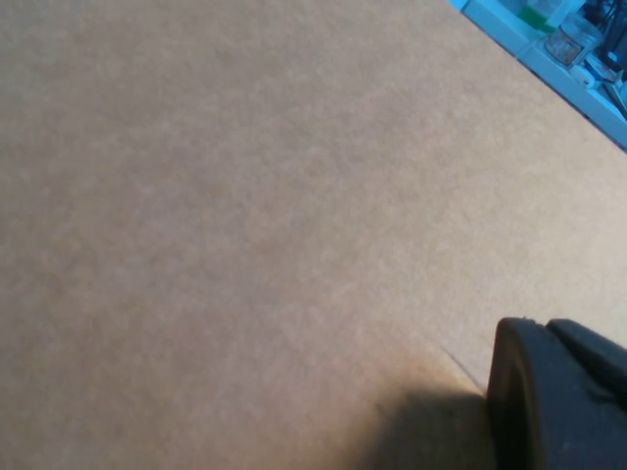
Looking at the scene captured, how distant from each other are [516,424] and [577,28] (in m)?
3.09

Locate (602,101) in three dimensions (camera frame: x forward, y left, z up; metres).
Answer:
(2.559, -1.262, 0.606)

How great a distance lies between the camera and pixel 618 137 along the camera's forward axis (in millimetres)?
2496

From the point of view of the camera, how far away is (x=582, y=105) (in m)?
2.61

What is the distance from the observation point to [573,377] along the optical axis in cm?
9.2

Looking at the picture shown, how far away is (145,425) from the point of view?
0.334ft

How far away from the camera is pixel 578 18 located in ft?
9.08

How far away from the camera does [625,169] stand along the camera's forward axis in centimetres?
22.6

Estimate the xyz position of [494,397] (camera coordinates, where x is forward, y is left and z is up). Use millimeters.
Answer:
(114, -36, -29)

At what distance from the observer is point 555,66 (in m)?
2.72

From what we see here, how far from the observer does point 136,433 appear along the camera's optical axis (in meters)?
0.10

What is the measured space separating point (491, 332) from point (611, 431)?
2.79 inches

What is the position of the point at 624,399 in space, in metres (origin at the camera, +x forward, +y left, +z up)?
(0.086, -0.045, -0.023)

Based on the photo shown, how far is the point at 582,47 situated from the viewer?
2.70 m

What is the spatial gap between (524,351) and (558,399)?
16 mm
